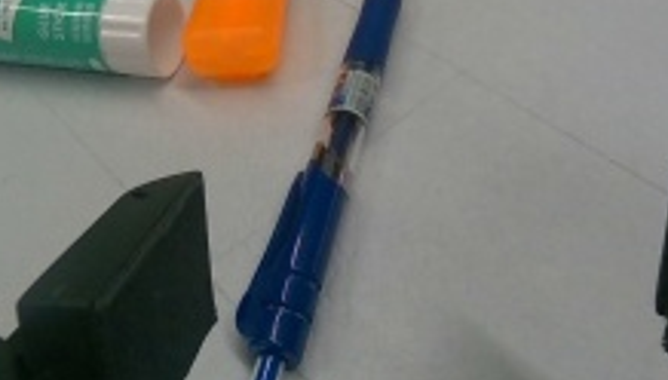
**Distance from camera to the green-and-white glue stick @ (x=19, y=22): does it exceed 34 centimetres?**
no

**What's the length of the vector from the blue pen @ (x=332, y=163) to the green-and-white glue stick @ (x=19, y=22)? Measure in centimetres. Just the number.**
10.2

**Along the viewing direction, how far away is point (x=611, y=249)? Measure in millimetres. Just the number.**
150

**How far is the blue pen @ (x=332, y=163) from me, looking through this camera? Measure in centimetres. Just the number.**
16.4

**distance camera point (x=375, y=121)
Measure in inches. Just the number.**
7.2

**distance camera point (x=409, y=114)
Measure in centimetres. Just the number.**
18.3

